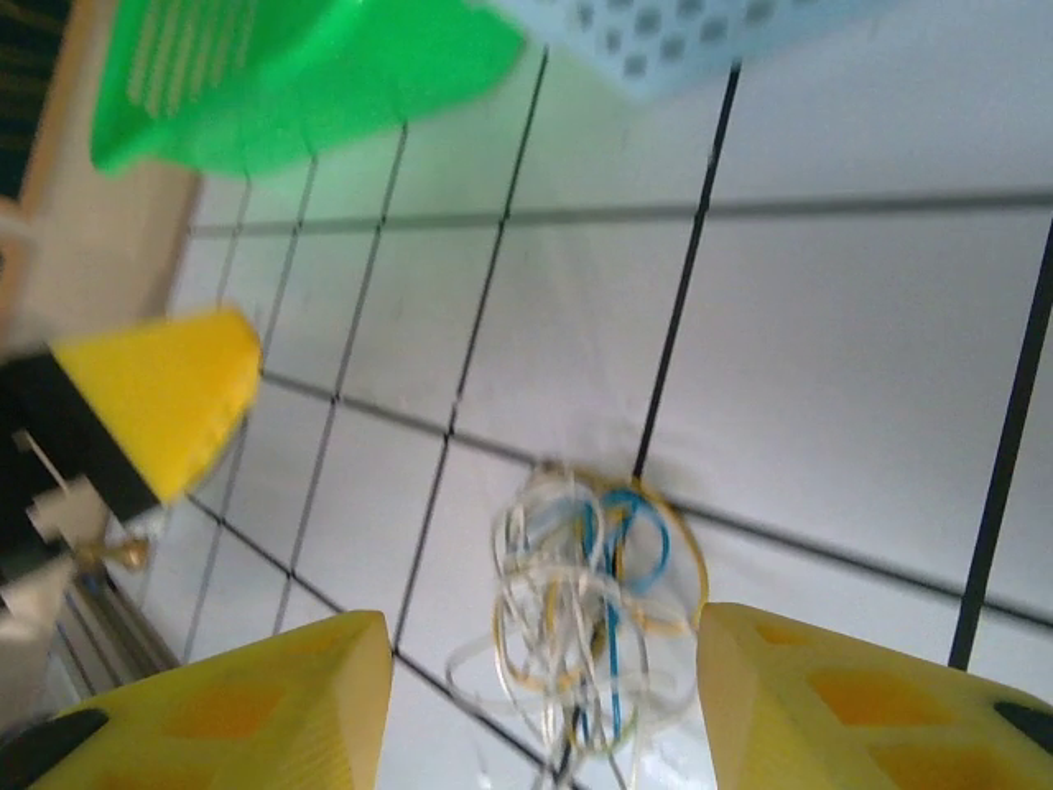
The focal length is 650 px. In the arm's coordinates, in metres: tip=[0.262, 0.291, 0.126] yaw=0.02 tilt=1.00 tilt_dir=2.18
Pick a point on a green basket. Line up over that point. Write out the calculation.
Green basket: pixel (218, 86)
Spot straight below the gripper: (819, 622)
Error right in the image ≈ -0.187 m
Error up in the image ≈ 0.228 m
Image right, in the arm's axes = (cos(yaw), sin(yaw)) = (cos(0.02), sin(0.02)) = (1.000, 0.020)
Image up, in the arm's axes = (-sin(yaw), cos(yaw)) = (-0.020, 1.000)
Move = error right · image right + error up · image up = -0.187 · (1.000, 0.020) + 0.228 · (-0.020, 1.000) = (-0.192, 0.224) m
Target = tip + move = (0.262, 0.291) + (-0.192, 0.224) = (0.070, 0.515) m
Distance to move = √((-0.192)² + 0.224²) = 0.295 m
Lined up to begin with (within 0.02 m)? 0.295 ≥ 0.02, so no
